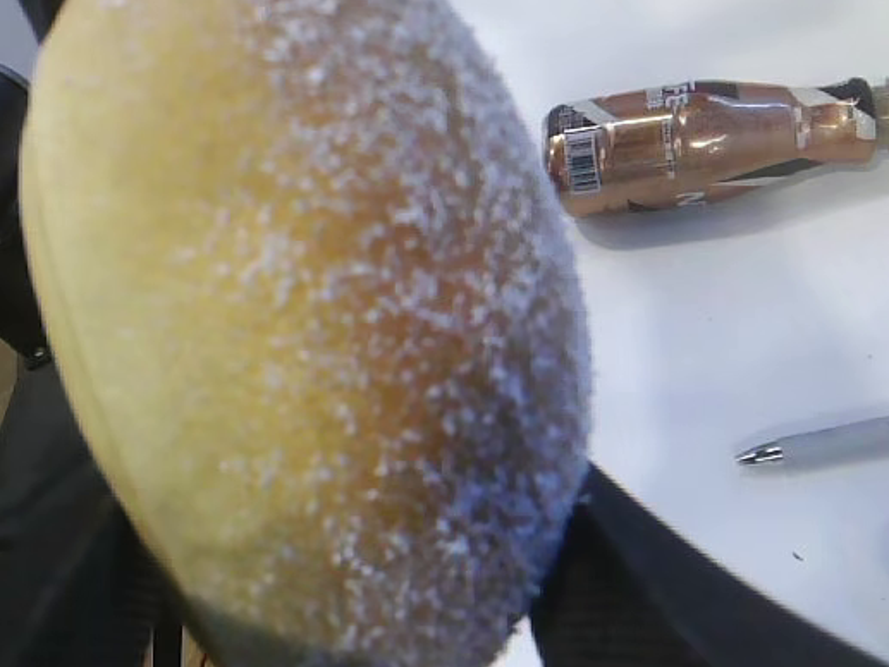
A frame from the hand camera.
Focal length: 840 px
- What's the image-vertical offset of the bread from the gripper's line in the wrist camera? I need it in m. Count down as positive.
= -0.041
- Quick check: fingertips to the coffee bottle, along the approach axis, how far? I need it in m.
= 0.270
- How far off is the pen from whoever took this picture? I need it in m.
= 0.320
- What's the horizontal offset of the pen from the tool tip in this view? I need it in m. Count left as positive.
= -0.186
